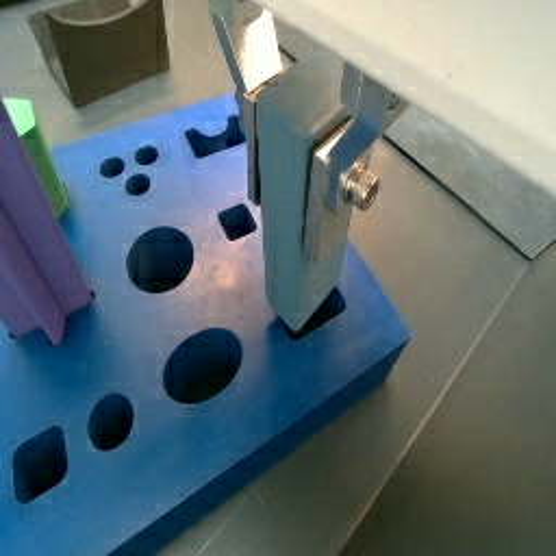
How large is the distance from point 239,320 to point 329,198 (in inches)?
3.97

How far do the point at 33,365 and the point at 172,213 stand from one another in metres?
0.110

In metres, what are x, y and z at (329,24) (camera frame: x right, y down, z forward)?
(0.013, -0.044, 0.078)

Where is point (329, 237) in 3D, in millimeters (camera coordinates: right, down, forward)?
(25, -14, 147)

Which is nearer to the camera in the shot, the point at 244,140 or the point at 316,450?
the point at 316,450

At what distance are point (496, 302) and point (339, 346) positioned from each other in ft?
0.579

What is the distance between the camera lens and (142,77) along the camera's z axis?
16.04 inches

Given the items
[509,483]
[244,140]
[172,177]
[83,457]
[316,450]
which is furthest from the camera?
[244,140]

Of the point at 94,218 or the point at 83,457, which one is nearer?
the point at 83,457

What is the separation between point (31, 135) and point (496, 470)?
27.9 centimetres

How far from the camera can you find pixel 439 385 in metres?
0.250

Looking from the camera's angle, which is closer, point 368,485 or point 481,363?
point 368,485

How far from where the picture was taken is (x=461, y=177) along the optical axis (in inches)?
13.61

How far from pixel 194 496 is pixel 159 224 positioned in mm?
137

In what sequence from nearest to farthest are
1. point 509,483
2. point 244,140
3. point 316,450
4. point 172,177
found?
point 509,483, point 316,450, point 172,177, point 244,140

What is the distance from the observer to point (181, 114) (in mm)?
298

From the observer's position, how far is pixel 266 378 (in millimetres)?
191

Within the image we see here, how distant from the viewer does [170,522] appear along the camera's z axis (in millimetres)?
170

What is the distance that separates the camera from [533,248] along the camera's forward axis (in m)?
0.314

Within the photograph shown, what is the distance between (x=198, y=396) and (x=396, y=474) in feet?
0.442

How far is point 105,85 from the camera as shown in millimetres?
382

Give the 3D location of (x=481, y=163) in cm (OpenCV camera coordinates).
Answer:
(21.0, -8.7, 33.7)

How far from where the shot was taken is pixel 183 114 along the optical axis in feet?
0.980
